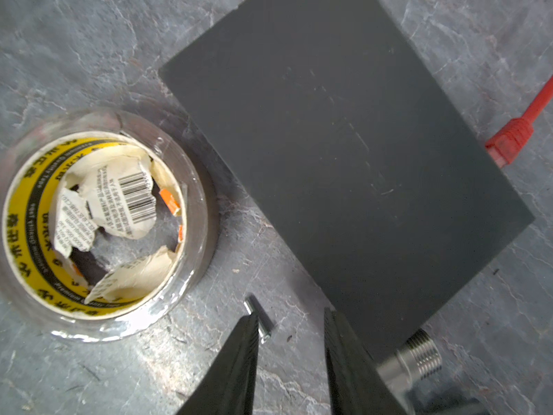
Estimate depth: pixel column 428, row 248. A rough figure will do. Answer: About 11 cm.
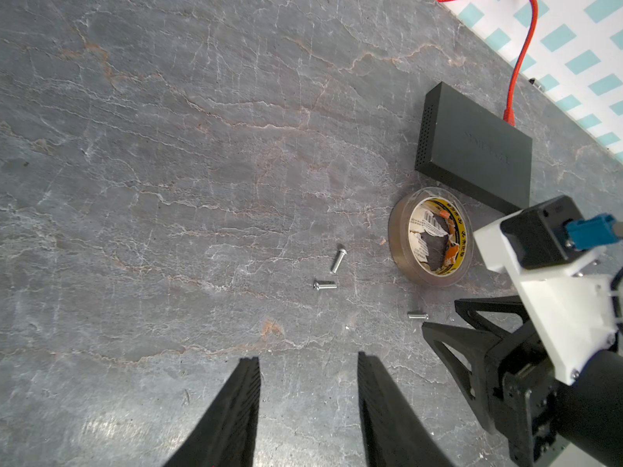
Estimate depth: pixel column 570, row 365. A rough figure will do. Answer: About 15 cm.
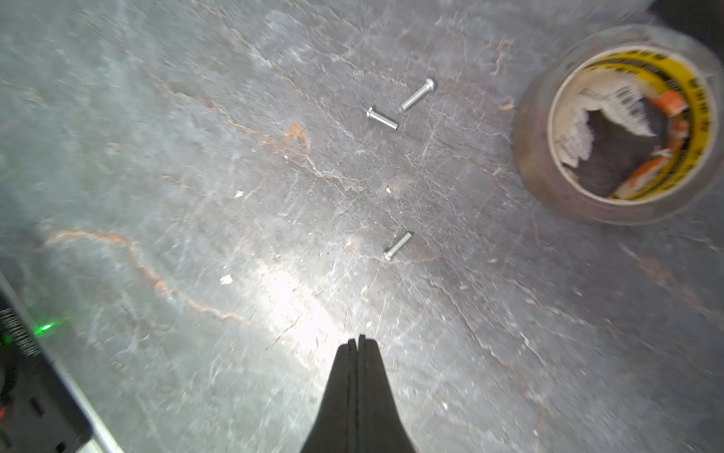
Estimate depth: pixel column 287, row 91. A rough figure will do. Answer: About 18 cm.
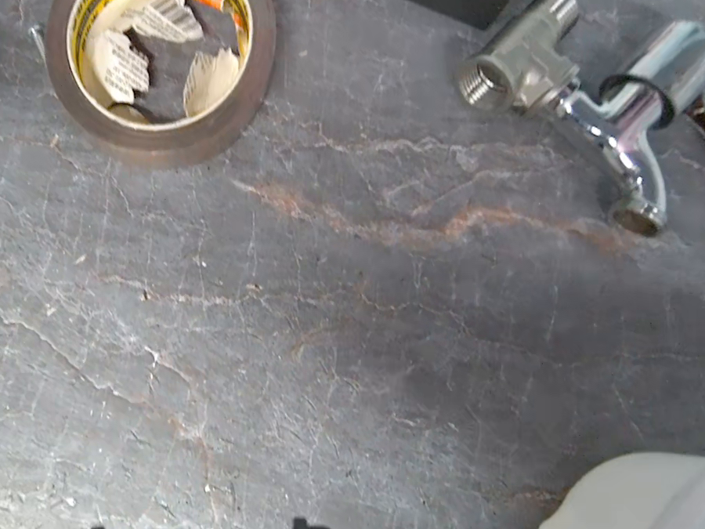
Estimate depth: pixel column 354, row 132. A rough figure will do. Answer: About 25 cm.
